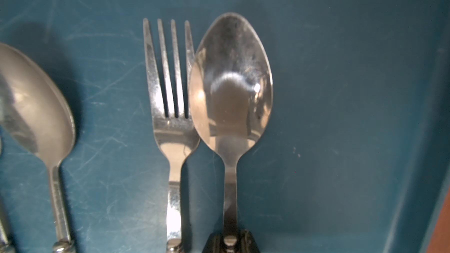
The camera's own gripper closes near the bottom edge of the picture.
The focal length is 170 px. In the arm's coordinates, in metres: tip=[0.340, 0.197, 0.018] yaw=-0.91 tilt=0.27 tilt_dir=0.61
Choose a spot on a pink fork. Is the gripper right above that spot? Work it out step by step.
Pink fork: pixel (171, 124)
Spot straight below the gripper: (233, 243)
Offset right in the picture ≈ -0.031 m
Offset up in the picture ≈ 0.062 m
Picture right, in the arm's axes = (cos(yaw), sin(yaw)) = (cos(-0.91), sin(-0.91)) = (0.614, -0.790)
Picture up, in the arm's axes = (-sin(yaw), cos(yaw)) = (0.790, 0.614)
Move = offset right * picture right + offset up * picture up = -0.031 * (0.614, -0.790) + 0.062 * (0.790, 0.614) = (0.030, 0.063) m
Goal = tip + move = (0.340, 0.197) + (0.030, 0.063) = (0.370, 0.260) m
Length of the move = sqrt(0.030^2 + 0.063^2) = 0.070 m
Lined up (within 0.02 m)? 0.070 >= 0.02, so no
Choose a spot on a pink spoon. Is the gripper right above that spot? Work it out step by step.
Pink spoon: pixel (230, 86)
Spot straight below the gripper: (233, 243)
Offset right in the picture ≈ -0.002 m
Offset up in the picture ≈ 0.079 m
Picture right, in the arm's axes = (cos(yaw), sin(yaw)) = (cos(-0.91), sin(-0.91)) = (0.614, -0.790)
Picture up, in the arm's axes = (-sin(yaw), cos(yaw)) = (0.790, 0.614)
Move = offset right * picture right + offset up * picture up = -0.002 * (0.614, -0.790) + 0.079 * (0.790, 0.614) = (0.061, 0.050) m
Goal = tip + move = (0.340, 0.197) + (0.061, 0.050) = (0.401, 0.247) m
Length of the move = sqrt(0.061^2 + 0.050^2) = 0.079 m
Lined up (within 0.02 m)? 0.079 >= 0.02, so no
